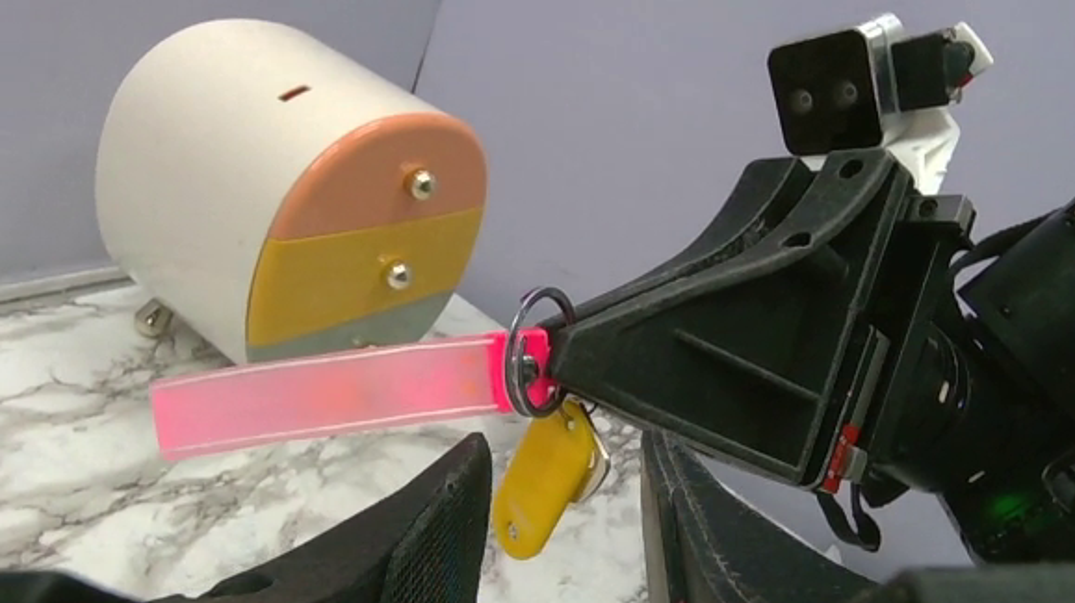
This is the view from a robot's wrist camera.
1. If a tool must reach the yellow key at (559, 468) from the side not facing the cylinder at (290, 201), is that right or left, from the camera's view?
right
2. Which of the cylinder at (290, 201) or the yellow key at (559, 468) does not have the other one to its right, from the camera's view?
the yellow key
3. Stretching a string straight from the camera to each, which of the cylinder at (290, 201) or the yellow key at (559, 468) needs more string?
the cylinder
